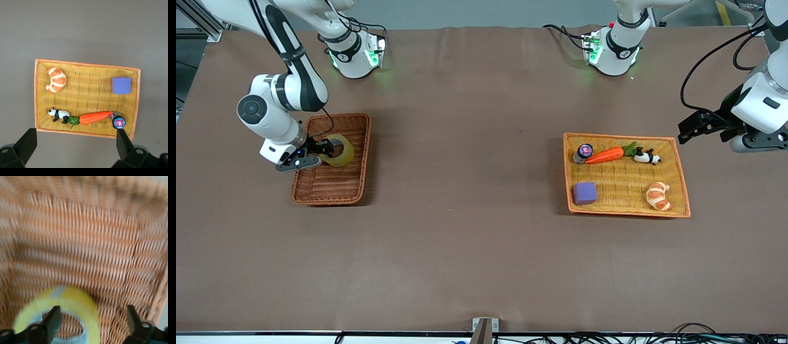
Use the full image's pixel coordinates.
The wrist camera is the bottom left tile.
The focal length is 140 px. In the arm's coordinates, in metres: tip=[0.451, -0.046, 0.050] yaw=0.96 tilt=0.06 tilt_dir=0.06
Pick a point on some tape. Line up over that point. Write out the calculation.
Tape: pixel (79, 303)
Going straight down, the gripper lands at: (94, 294)
Error right in the image ~ -0.018 m
Error up in the image ~ 0.006 m (measured in the arm's xy plane; from this camera angle, the point appears below the landing spot)
Image right, in the arm's axes = (cos(yaw), sin(yaw)) = (cos(0.96), sin(0.96)) = (0.574, 0.819)
Image up, in the arm's axes = (-sin(yaw), cos(yaw)) = (-0.819, 0.574)
Move = error right * image right + error up * image up = -0.018 * (0.574, 0.819) + 0.006 * (-0.819, 0.574) = (-0.015, -0.011) m
New position = tip + move = (0.451, -0.046) + (-0.015, -0.011) = (0.436, -0.057) m
Distance to move = sqrt((-0.015)**2 + (-0.011)**2) = 0.019 m
Lined up before moving (within 0.02 m)? 0.019 < 0.02, so yes
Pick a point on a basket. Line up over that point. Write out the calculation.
Basket: pixel (112, 246)
Going straight down, the gripper lands at: (94, 294)
Error right in the image ~ 0.028 m
Error up in the image ~ 0.073 m
Image right, in the arm's axes = (cos(yaw), sin(yaw)) = (cos(0.96), sin(0.96)) = (0.574, 0.819)
Image up, in the arm's axes = (-sin(yaw), cos(yaw)) = (-0.819, 0.574)
Move = error right * image right + error up * image up = 0.028 * (0.574, 0.819) + 0.073 * (-0.819, 0.574) = (-0.044, 0.065) m
New position = tip + move = (0.451, -0.046) + (-0.044, 0.065) = (0.407, 0.019) m
Distance to move = sqrt((-0.044)**2 + 0.065**2) = 0.078 m
Lined up before moving (within 0.02 m)? 0.078 >= 0.02, so no
